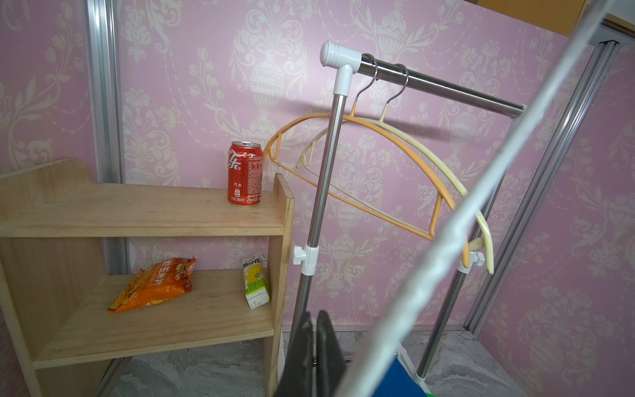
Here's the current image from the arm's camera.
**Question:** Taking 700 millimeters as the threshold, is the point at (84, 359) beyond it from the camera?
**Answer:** no

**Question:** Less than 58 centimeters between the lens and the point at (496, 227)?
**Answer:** no

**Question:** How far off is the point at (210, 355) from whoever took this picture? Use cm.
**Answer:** Somewhere near 59.9 centimeters.

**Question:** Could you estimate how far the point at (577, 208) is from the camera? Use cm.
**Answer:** 64.5 centimeters.

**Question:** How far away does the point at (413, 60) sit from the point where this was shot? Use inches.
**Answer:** The point at (413, 60) sits about 22.3 inches away.

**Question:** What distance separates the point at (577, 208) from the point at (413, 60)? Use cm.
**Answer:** Approximately 63.0 centimeters.

